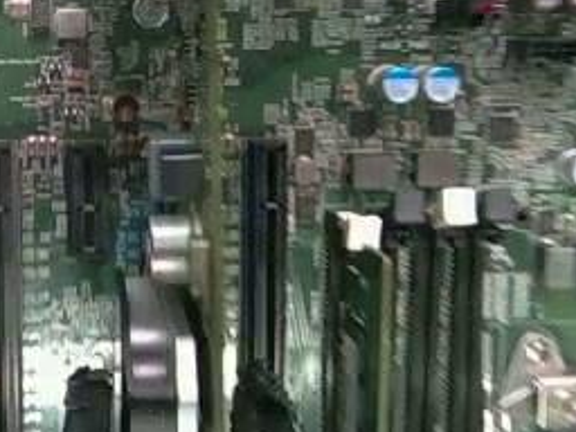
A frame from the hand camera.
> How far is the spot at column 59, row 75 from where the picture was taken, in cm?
Roughly 19.6 cm from the viewpoint.
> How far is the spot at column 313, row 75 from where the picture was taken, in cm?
Roughly 20.8 cm from the viewpoint.
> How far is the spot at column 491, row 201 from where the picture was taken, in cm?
Roughly 20.4 cm from the viewpoint.
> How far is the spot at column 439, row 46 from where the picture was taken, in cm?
Roughly 21.3 cm from the viewpoint.
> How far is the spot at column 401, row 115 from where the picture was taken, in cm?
Roughly 21.4 cm from the viewpoint.
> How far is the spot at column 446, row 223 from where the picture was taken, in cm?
Roughly 20.2 cm from the viewpoint.
